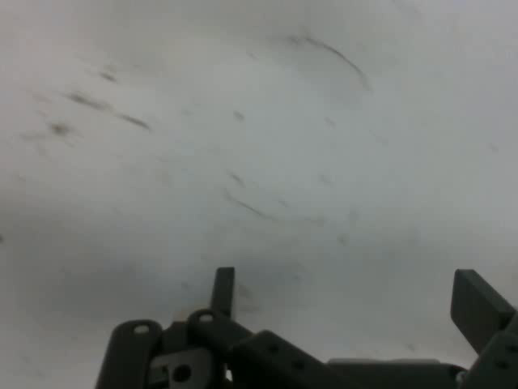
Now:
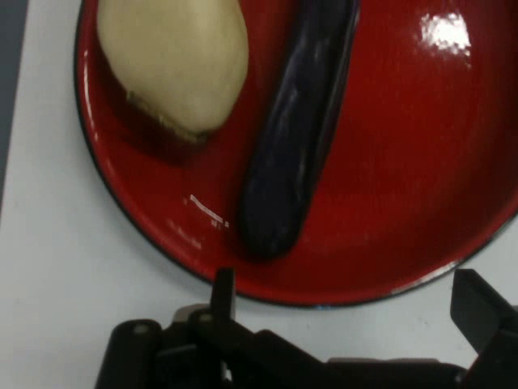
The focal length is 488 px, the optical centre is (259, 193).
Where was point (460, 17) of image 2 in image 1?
out of view
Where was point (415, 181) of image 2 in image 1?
out of view
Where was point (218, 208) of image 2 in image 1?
out of view
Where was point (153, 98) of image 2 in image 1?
out of view
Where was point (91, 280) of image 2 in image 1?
out of view
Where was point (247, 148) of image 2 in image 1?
out of view
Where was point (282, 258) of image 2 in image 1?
out of view
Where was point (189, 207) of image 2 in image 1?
out of view
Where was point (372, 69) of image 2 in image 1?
out of view
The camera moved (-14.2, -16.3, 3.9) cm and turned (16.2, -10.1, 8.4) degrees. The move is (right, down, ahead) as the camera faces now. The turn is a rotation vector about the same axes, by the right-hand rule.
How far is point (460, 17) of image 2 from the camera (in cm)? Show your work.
Match in image 1: out of view, so can't triangulate
Estimated depth ≈ 26.2 cm
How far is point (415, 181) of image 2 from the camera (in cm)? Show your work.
Match in image 1: out of view, so can't triangulate
Estimated depth ≈ 26.6 cm
